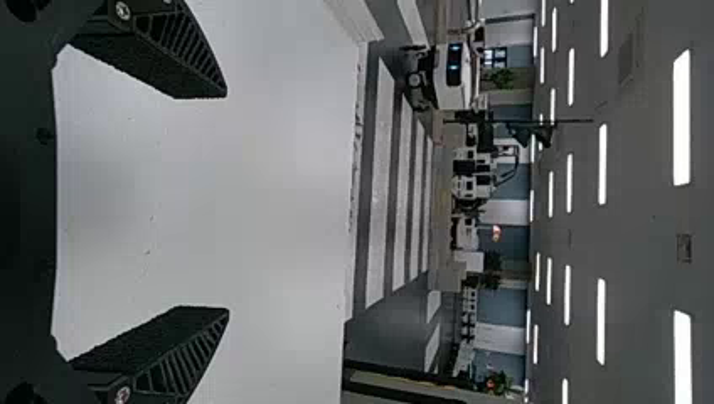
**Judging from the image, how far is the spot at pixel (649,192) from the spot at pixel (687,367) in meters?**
1.82

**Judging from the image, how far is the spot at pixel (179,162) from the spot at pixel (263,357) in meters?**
0.23

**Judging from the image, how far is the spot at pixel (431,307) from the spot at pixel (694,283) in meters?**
4.44

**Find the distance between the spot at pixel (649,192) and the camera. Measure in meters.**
4.06

